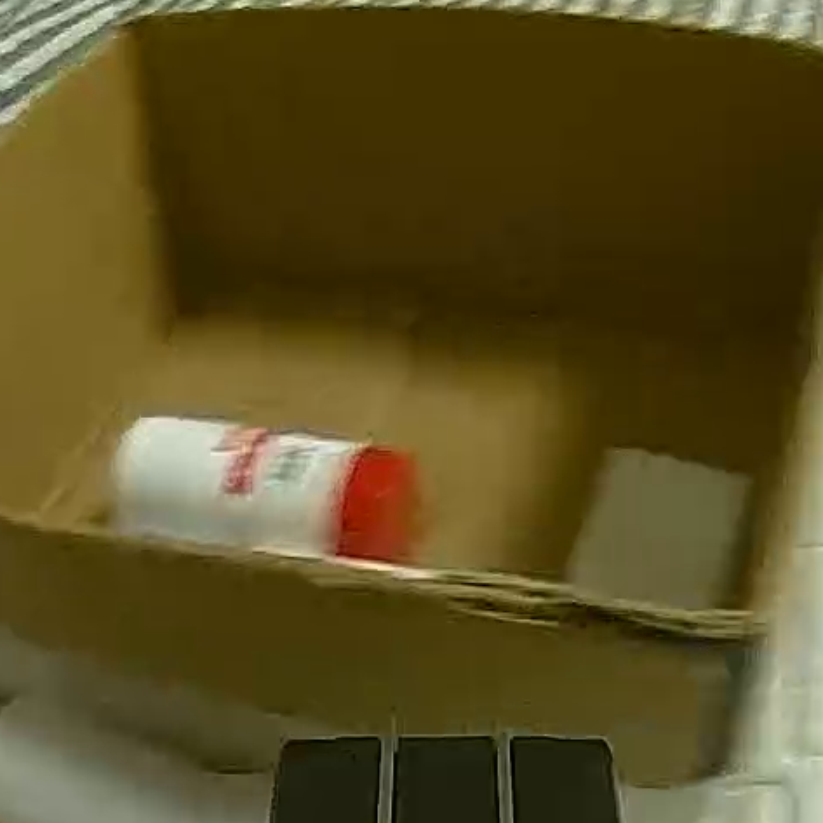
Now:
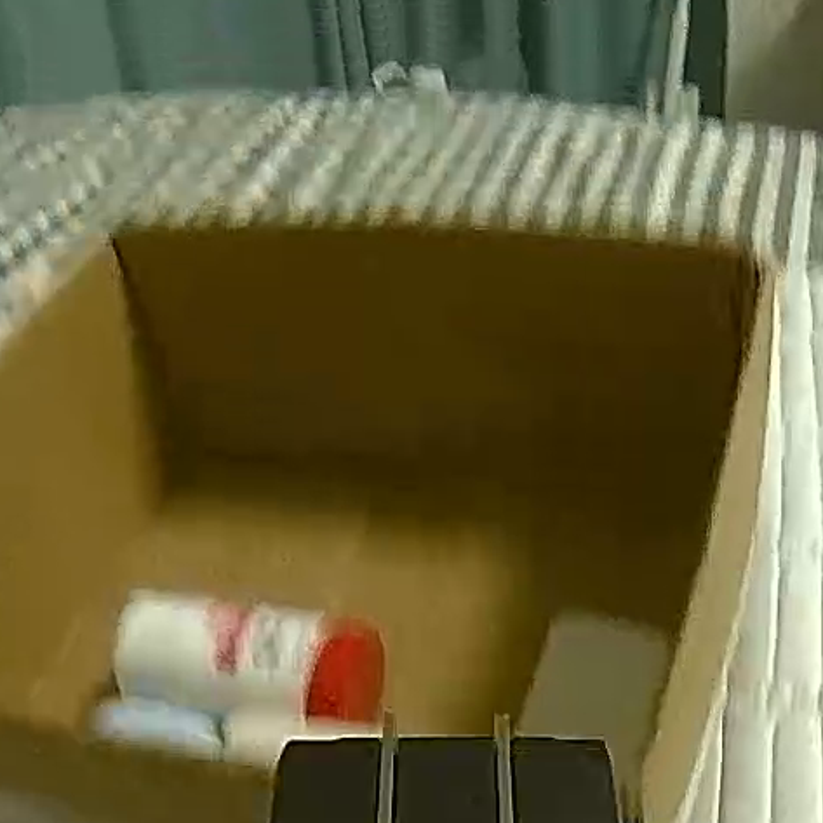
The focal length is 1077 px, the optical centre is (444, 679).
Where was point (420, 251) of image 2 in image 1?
[468, 49]
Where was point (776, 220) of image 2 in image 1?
out of view
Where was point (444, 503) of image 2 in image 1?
[486, 332]
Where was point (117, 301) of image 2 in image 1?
[131, 103]
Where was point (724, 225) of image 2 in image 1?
hidden
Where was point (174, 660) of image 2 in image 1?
[180, 486]
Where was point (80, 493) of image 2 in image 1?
[82, 308]
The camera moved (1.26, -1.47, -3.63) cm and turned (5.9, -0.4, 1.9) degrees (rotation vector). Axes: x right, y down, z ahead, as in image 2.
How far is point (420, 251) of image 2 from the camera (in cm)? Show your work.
Same point in image 1: (468, 49)
Lens distortion: too large to triangulate
Depth by eye ≈ 31.4 cm
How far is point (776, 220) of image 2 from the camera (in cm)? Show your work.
Same point in image 1: out of view, so can't triangulate
Depth by eye ≈ 48.7 cm
